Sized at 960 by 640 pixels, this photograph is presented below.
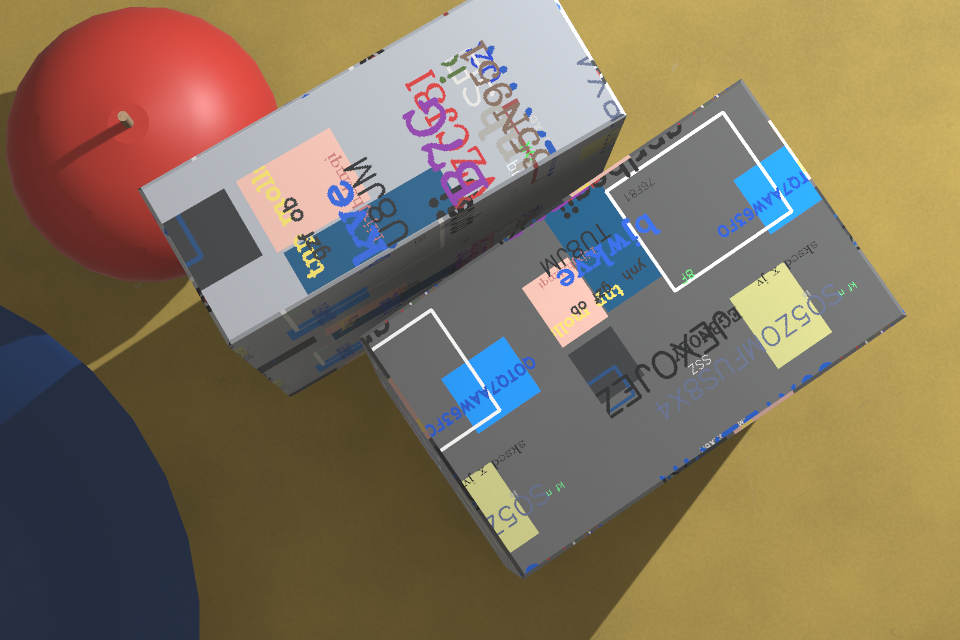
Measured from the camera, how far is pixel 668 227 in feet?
1.606

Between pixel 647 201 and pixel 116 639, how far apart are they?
0.717 feet

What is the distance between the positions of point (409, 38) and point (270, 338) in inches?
2.75

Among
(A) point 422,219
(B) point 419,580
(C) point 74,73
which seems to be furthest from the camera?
(B) point 419,580

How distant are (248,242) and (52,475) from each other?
0.189 meters

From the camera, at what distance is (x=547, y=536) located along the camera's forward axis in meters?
0.484

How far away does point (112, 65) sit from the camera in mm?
589

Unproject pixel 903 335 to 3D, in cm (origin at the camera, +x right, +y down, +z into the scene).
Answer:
(11.6, 0.4, 64.9)

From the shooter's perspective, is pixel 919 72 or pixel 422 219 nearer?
pixel 422 219

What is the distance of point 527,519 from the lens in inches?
19.05

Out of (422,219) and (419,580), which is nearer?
(422,219)

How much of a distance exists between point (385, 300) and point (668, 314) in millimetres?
84

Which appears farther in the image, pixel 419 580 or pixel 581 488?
pixel 419 580

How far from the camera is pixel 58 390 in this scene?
624 millimetres

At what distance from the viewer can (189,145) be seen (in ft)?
1.927

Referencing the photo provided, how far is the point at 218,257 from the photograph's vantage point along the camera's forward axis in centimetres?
46.6

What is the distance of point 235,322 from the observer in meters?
0.465

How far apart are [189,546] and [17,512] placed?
53 millimetres

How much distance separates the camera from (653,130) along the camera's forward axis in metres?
0.653

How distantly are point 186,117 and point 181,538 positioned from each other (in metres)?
0.111

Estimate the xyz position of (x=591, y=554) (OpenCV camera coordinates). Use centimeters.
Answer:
(3.0, 6.4, 64.3)

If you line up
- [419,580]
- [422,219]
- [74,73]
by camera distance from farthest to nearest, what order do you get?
[419,580], [74,73], [422,219]

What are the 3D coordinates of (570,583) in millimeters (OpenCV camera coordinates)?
(25, 71, 642)
